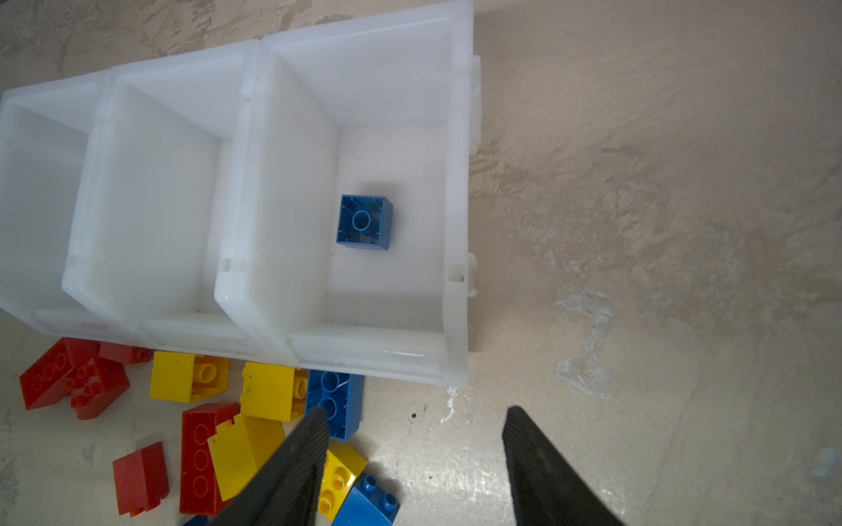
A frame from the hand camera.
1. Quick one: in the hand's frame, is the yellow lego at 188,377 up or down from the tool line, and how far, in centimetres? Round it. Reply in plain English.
The up/down move of the end effector in its own frame that lines it up with the yellow lego at 188,377 is 8 cm down.
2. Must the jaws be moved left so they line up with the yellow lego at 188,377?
Yep
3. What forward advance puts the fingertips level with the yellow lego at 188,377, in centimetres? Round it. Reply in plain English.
The yellow lego at 188,377 lies ahead of the gripper tips, along the gripper axis, by 9 cm.
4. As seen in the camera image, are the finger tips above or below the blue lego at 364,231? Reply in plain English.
In the camera image, the finger tips are below the blue lego at 364,231.
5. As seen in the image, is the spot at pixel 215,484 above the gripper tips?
Nope.
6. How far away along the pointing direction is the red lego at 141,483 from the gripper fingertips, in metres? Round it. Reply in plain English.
The along-axis distance from the fingertips to the red lego at 141,483 works out to 0.07 m.
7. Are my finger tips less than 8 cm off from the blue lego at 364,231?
Nope
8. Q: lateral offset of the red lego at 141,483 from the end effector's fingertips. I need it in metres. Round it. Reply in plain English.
Centering the tool tip on the red lego at 141,483 calls for a sideways translation of 0.22 m left.
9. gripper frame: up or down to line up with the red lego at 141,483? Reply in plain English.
To aim directly at the red lego at 141,483, the end effector must shift, in its own frame, down.
